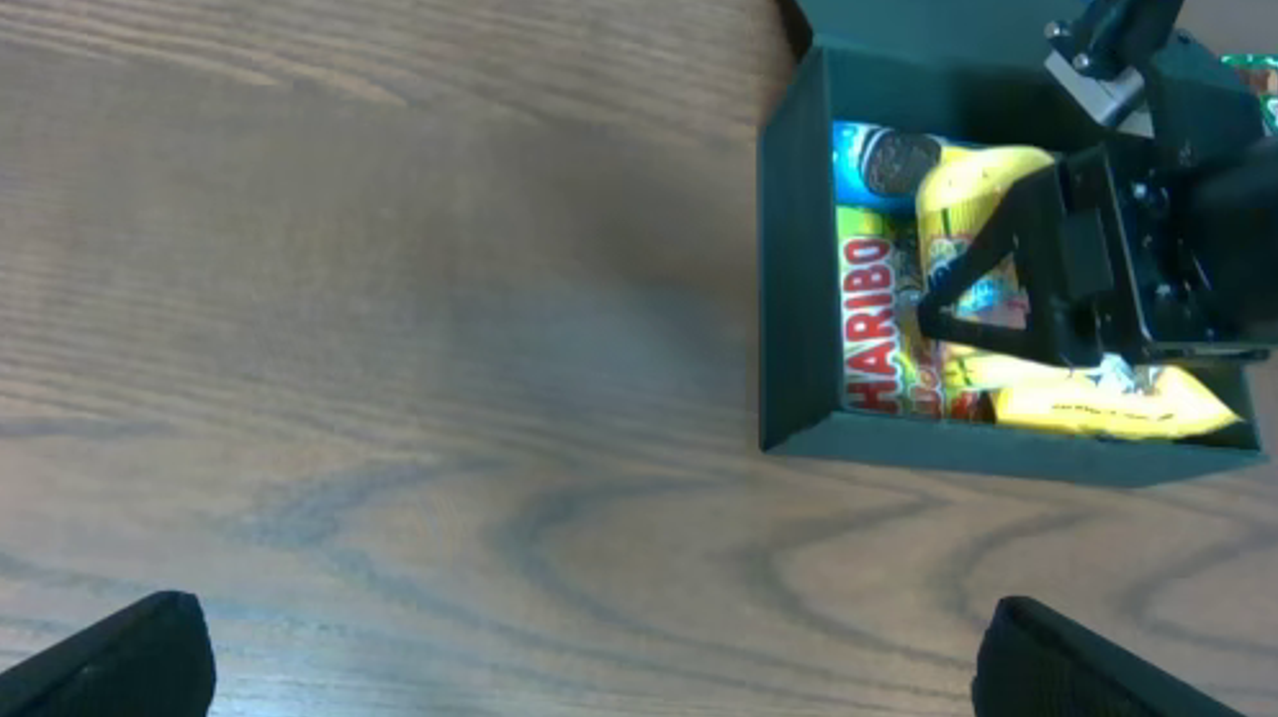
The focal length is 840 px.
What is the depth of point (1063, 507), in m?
0.42
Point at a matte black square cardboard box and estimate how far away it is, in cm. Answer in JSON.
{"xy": [916, 19], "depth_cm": 43.7}
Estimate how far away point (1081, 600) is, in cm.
40.2
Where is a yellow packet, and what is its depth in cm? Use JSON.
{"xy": [1132, 404], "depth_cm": 36.4}
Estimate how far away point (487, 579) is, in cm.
36.3
